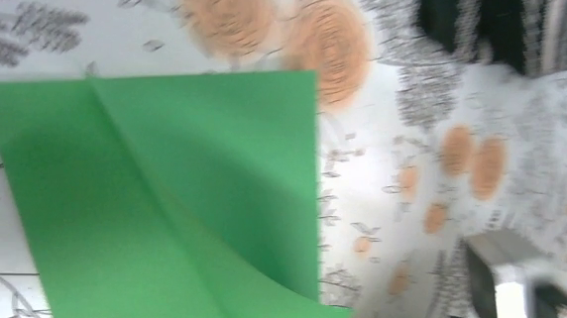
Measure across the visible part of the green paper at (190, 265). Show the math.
Real span ≈ 10.1 cm
Opposite edges: (40, 270), (316, 261)
Span in pixels = √((316 − 40)² + (270 − 261)²) = 276 px
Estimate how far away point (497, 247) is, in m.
0.17
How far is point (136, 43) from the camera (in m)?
0.11
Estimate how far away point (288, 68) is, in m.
0.14
